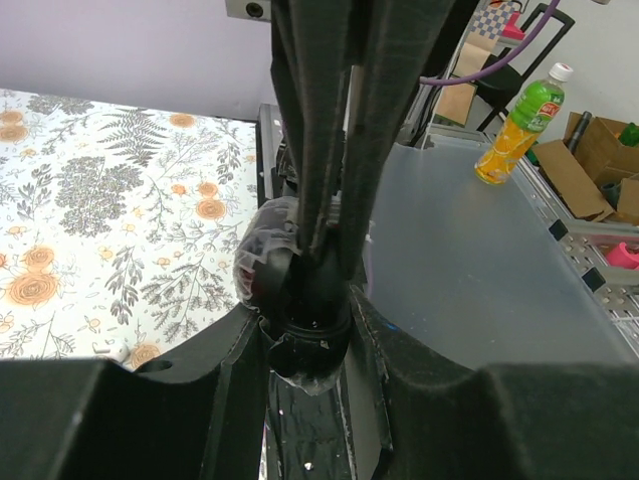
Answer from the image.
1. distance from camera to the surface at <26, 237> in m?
0.431 m
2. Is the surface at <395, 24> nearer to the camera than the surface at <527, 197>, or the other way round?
The surface at <395, 24>
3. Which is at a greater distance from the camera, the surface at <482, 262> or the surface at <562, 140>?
The surface at <562, 140>
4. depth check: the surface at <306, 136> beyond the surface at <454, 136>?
Nope
